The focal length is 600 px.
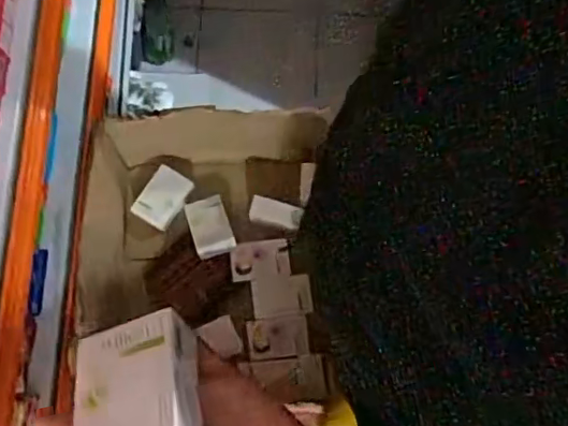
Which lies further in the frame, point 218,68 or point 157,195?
point 218,68

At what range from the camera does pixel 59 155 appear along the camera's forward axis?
923 mm

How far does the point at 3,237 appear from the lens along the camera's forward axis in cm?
67.4

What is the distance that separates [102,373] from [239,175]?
733mm

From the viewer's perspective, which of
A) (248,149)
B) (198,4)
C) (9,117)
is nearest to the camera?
(9,117)

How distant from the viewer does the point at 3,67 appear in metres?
0.657

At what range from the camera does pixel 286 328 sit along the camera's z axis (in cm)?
92.9

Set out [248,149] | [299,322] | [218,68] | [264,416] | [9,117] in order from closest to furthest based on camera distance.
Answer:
[264,416]
[9,117]
[299,322]
[248,149]
[218,68]

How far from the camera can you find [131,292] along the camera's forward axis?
0.970 m

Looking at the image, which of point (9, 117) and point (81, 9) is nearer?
point (9, 117)

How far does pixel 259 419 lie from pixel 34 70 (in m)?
0.582

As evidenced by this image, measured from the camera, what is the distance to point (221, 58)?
140.5 cm

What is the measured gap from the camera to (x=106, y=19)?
3.202ft

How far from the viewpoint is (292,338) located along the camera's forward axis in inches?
36.34

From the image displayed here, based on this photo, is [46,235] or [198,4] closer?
[46,235]

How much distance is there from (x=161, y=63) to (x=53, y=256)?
0.692m

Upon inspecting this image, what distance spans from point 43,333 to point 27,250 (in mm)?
130

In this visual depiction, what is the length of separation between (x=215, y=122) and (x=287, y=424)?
2.277 ft

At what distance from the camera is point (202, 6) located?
4.194ft

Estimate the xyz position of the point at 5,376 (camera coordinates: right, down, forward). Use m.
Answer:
(-0.328, 0.193, 0.703)

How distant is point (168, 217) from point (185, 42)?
0.554 meters

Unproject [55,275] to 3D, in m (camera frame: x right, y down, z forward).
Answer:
(-0.323, 0.088, 0.843)

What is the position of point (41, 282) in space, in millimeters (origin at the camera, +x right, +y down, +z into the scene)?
(-327, 94, 804)
